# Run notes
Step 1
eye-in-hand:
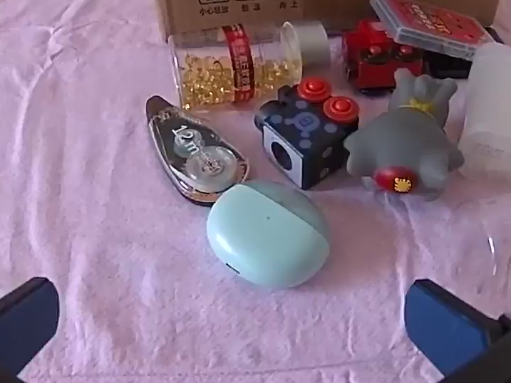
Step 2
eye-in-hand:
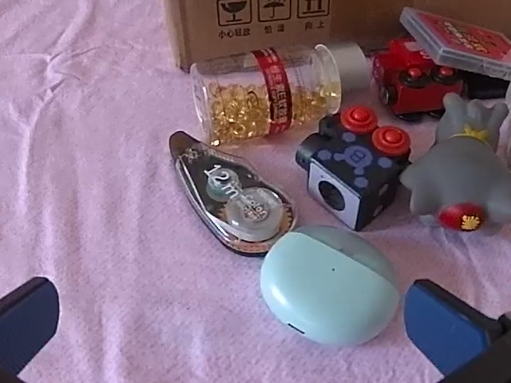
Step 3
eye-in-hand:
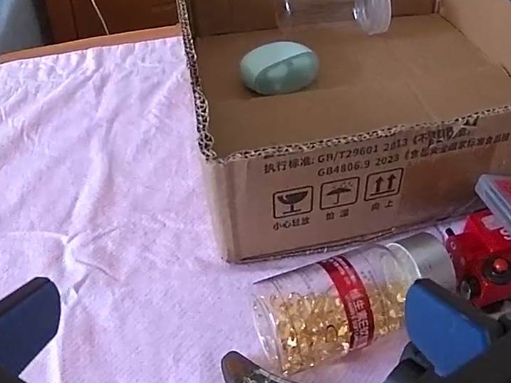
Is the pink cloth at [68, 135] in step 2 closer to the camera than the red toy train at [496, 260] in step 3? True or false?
false
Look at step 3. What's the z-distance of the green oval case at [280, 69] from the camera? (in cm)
37.3 cm
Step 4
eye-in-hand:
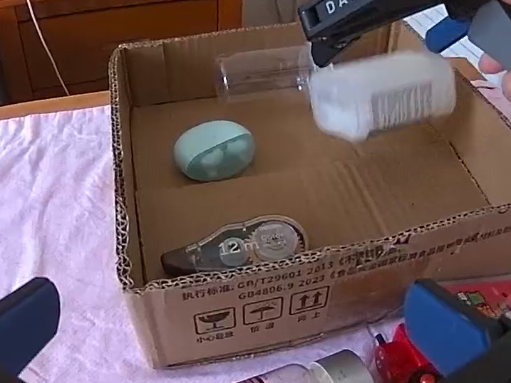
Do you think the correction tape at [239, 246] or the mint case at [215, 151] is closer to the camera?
the correction tape
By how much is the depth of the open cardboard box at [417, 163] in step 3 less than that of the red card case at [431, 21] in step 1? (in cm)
6.2 cm
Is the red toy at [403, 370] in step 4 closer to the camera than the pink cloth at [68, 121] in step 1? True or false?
true
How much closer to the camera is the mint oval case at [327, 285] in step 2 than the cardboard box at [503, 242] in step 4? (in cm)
6.5 cm
